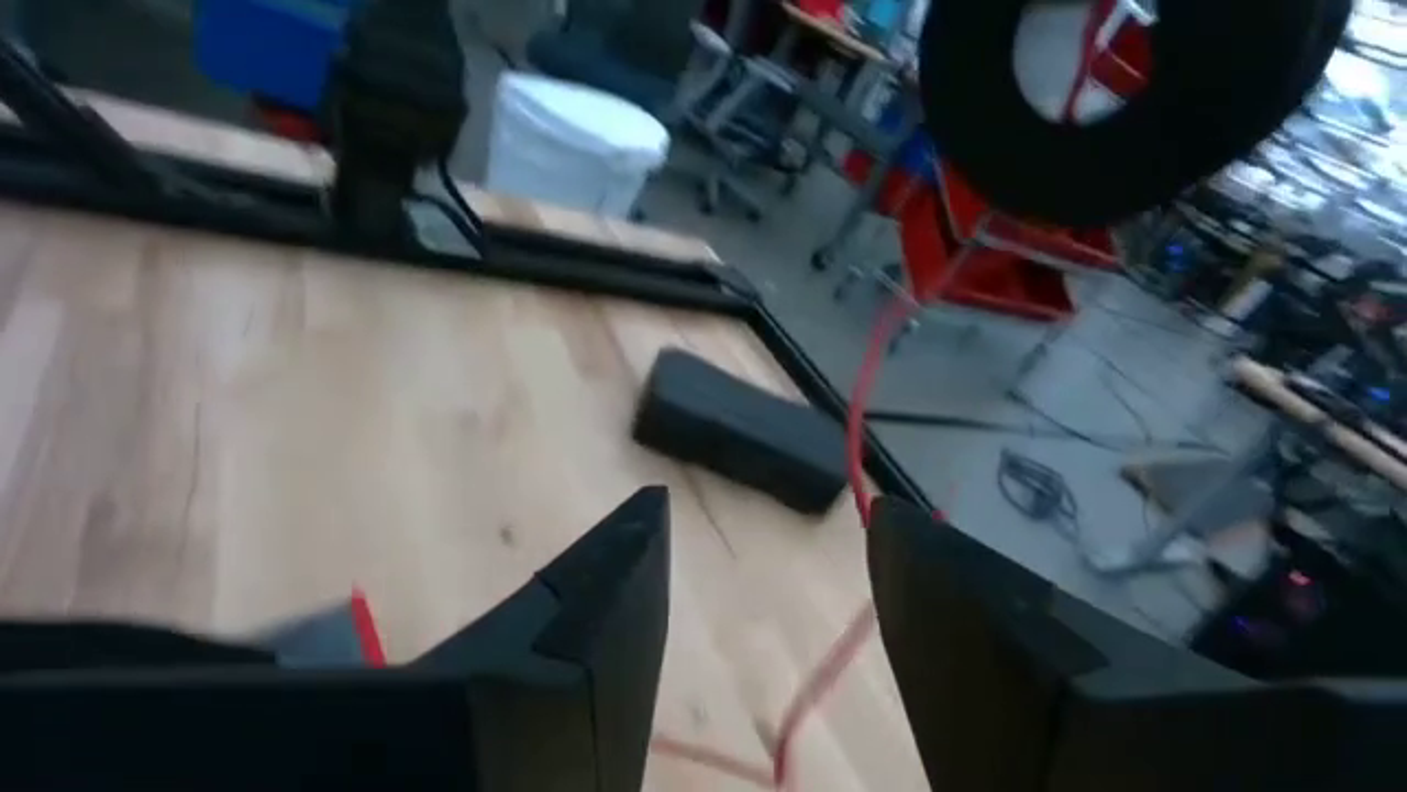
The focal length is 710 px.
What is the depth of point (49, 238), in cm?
40.1
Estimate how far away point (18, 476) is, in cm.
28.9
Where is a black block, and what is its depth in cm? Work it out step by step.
Pixel: (711, 419)
Edges: (645, 390), (845, 475)
Apparent size = sqrt((845 - 645)^2 + (475 - 390)^2) = 217 px
Physical size ≈ 15.1 cm
Distance = focal length * physical size / apparent size = 710 * 15.1 / 217 = 49.4 cm
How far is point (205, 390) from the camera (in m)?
0.364
